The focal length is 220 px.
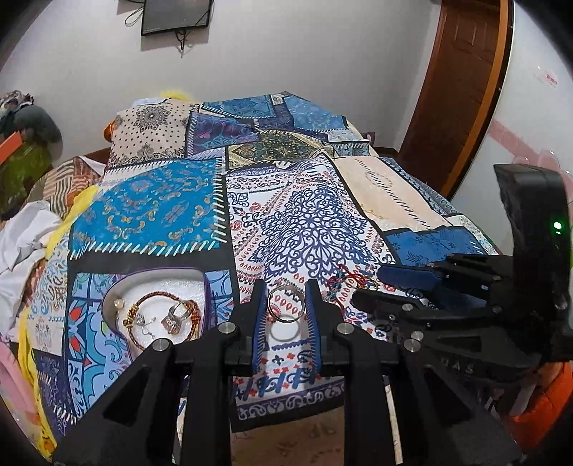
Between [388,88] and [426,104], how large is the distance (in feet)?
1.30

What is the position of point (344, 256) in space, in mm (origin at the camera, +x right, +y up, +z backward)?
(51, -23, -191)

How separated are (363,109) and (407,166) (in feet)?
2.46

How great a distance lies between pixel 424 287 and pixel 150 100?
0.81m

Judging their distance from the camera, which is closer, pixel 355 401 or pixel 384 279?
pixel 355 401

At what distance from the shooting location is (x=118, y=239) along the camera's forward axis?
200 mm

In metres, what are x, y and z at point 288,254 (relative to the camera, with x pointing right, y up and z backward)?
(0.001, -0.020, -0.186)

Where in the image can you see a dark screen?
[175,15]

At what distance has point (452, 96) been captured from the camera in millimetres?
1179

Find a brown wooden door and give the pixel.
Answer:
(462, 82)

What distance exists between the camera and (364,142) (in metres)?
0.58

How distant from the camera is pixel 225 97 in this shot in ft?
3.96

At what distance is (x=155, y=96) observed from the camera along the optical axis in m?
1.00

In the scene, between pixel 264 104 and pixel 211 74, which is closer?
pixel 264 104

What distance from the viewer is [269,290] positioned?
16.3cm

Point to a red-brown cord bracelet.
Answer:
[162, 299]

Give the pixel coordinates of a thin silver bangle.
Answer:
(285,300)

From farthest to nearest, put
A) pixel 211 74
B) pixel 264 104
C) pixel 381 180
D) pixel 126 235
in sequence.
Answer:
1. pixel 211 74
2. pixel 264 104
3. pixel 381 180
4. pixel 126 235

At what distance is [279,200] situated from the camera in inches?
10.71

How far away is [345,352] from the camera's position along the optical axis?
0.07 metres

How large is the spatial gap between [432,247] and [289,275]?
0.577 ft
